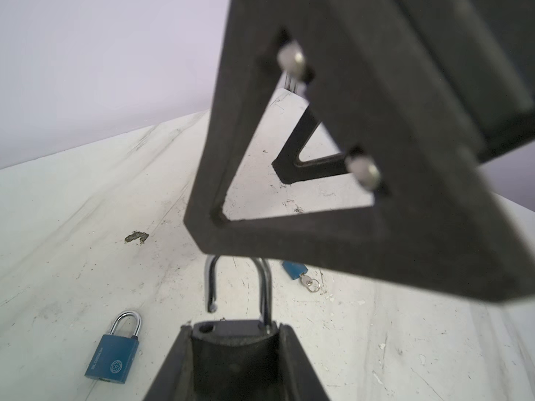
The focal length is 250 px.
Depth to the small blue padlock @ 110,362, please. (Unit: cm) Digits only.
23.5
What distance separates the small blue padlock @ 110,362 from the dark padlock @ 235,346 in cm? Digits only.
21.6
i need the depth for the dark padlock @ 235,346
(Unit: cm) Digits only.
8.4
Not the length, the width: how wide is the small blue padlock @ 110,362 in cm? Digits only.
3.8
